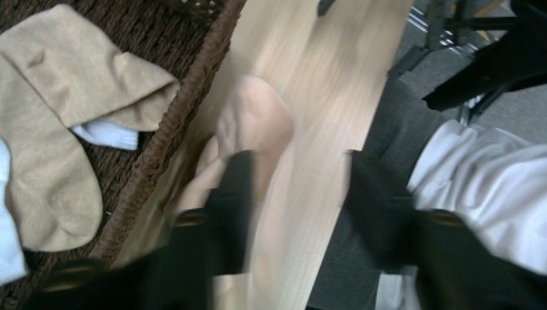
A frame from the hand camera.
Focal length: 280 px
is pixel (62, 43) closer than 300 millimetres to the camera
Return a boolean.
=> true
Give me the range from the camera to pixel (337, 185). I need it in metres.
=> 0.299 metres
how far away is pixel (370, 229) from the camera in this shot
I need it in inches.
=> 3.1 inches
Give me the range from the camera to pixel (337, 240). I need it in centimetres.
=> 37.2 centimetres
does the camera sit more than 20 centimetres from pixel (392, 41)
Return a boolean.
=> true
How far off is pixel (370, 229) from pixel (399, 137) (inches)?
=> 14.4 inches
